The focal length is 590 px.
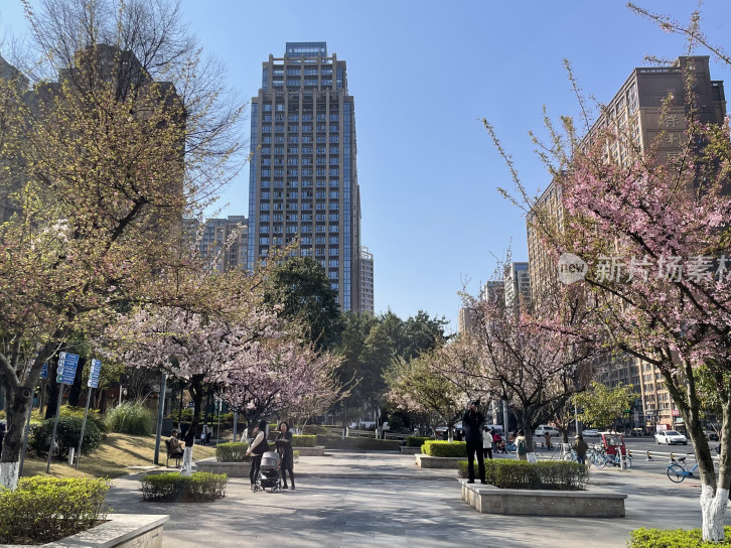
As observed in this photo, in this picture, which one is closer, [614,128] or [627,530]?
[614,128]

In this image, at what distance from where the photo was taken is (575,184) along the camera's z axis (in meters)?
7.04

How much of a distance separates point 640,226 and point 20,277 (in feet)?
26.4

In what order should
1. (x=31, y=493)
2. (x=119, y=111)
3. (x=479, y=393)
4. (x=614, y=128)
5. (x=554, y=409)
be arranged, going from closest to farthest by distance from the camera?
(x=31, y=493) → (x=614, y=128) → (x=119, y=111) → (x=554, y=409) → (x=479, y=393)

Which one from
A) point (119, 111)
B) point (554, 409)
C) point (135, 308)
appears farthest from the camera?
point (554, 409)

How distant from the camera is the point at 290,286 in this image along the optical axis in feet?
178

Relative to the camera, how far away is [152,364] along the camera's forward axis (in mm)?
18068

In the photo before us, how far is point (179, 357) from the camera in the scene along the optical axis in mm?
17512

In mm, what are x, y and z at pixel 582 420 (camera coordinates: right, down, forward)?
(12365, 8345, 33444)

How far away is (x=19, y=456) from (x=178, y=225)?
18.2 feet

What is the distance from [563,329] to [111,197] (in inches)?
291

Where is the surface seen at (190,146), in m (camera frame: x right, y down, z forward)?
(-3.90, -2.84, 13.24)

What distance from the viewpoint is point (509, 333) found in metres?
17.8

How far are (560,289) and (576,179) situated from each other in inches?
310

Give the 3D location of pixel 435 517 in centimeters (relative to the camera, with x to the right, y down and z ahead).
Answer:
(135, 468, 1139)

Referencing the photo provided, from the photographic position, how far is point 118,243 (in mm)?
10360

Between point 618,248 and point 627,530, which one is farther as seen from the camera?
point 627,530

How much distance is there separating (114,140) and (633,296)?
7991 mm

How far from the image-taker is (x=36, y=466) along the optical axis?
1656cm

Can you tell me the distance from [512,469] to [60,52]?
51.2 ft

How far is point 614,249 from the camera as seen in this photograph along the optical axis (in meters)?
7.25

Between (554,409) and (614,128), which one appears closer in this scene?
(614,128)

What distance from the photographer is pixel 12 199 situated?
34.9 feet
